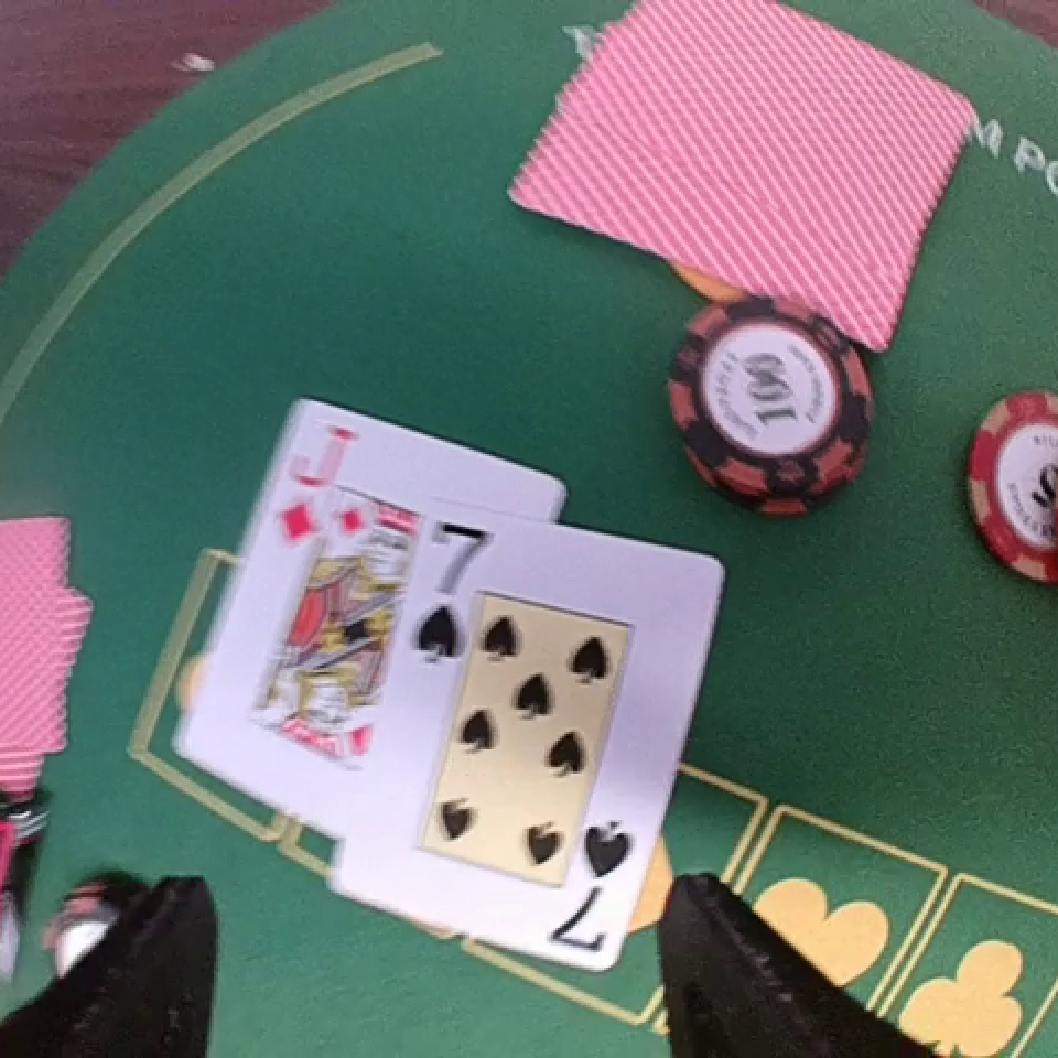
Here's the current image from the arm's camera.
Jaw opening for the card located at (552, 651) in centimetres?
6.2

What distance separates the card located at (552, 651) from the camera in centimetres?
14.7

